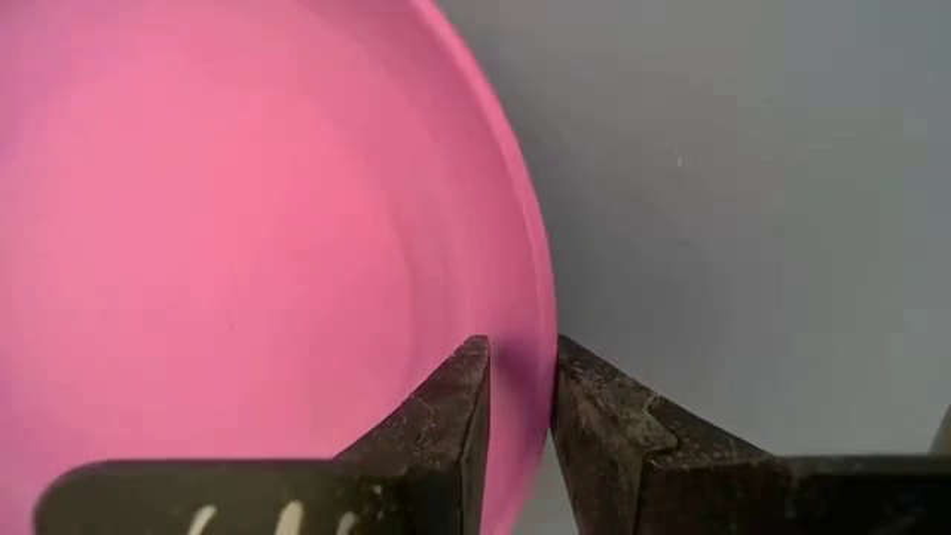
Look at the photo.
The separation between the fingertips and the plate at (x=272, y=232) measures 2.7 in.
